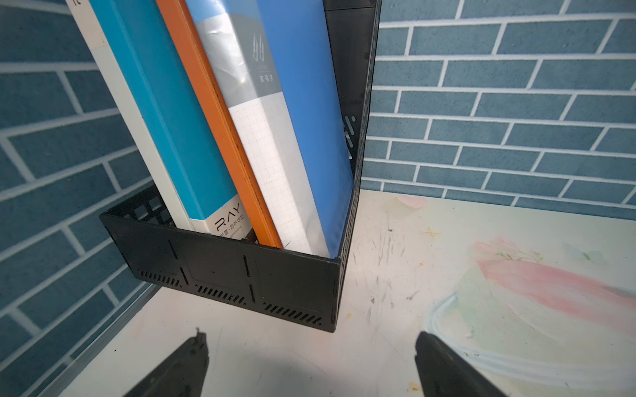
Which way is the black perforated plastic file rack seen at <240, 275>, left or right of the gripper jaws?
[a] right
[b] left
[b] left
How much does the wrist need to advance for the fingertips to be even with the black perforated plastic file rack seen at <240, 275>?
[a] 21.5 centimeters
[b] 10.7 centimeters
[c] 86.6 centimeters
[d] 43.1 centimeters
[b] 10.7 centimeters
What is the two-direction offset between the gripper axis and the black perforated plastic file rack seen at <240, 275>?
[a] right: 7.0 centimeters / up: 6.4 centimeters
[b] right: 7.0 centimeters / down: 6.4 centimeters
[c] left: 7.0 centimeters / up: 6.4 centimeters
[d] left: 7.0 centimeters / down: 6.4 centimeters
[d] left: 7.0 centimeters / down: 6.4 centimeters
